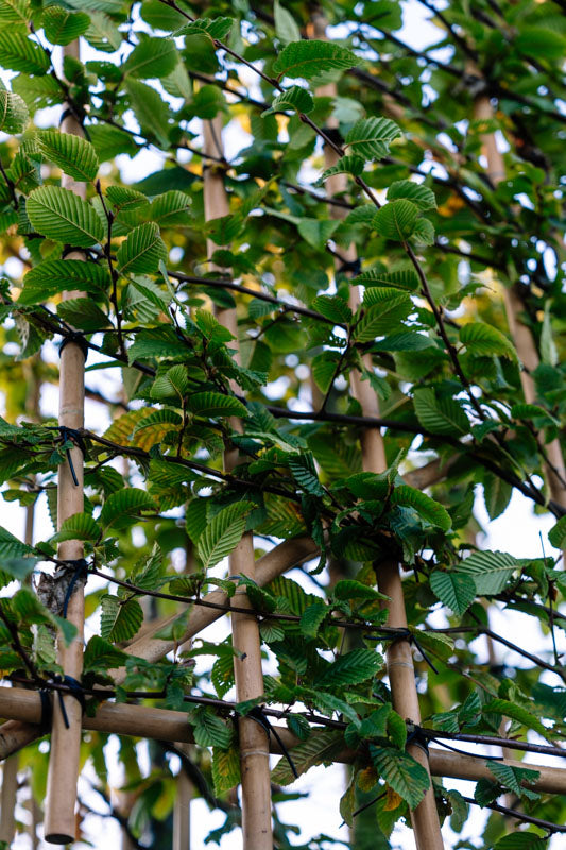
The camera is separated from the black cable tie at (269, 730) by 1183 millimetres.
The maximum extent of the green leaf at (63, 279) is roughly 76 millimetres.
Straight-line distance, the green leaf at (63, 279) to the black cable tie at (269, 730): 436 millimetres.
